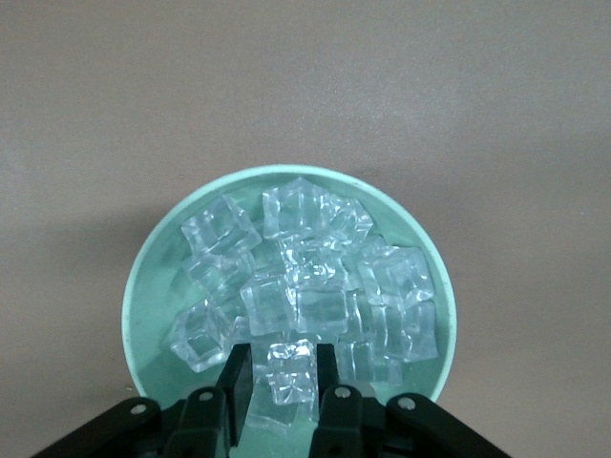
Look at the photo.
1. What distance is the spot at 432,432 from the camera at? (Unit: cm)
Roughly 9.5 centimeters.
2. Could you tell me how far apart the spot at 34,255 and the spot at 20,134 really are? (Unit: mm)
Roughly 64 millimeters.
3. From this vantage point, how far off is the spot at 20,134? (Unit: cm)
Roughly 18.8 centimeters.
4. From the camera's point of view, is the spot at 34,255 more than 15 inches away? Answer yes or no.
No.
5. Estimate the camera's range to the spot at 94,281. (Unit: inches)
Roughly 7.9 inches.
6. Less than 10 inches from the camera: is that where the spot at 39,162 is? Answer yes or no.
Yes.
